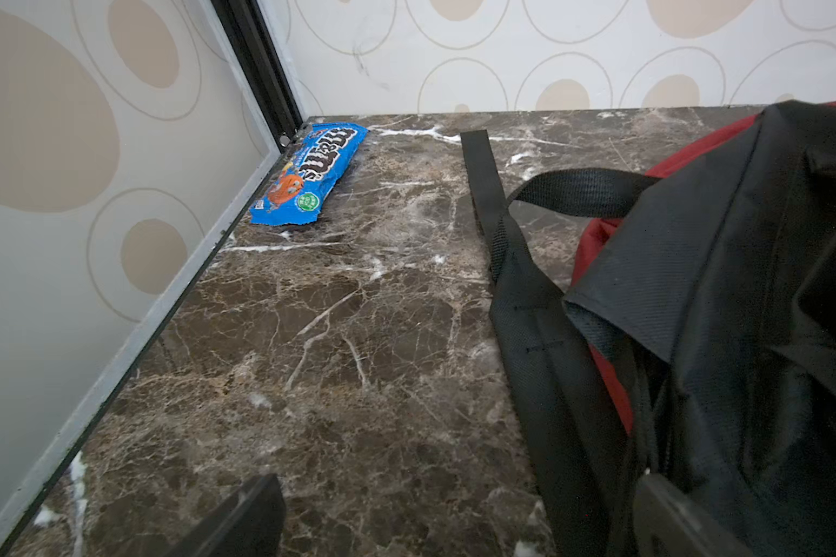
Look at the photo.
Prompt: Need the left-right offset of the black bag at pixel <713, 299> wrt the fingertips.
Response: About 0.100 m to the right, I think.

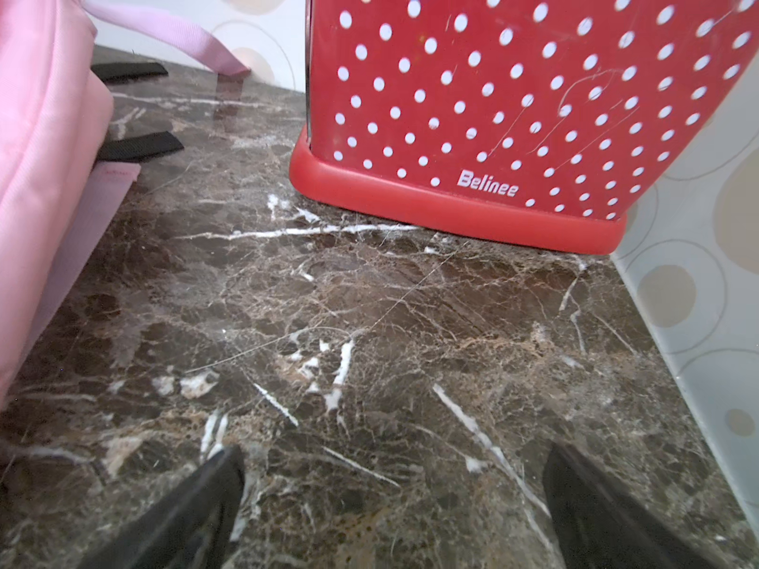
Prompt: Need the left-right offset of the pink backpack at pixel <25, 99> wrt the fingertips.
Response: About 0.165 m to the left, I think.

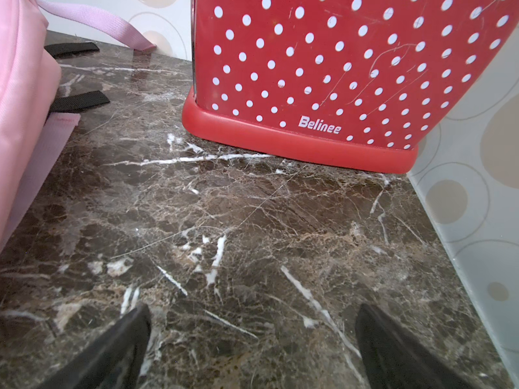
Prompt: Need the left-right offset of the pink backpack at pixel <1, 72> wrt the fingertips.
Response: About 0.165 m to the left, I think.

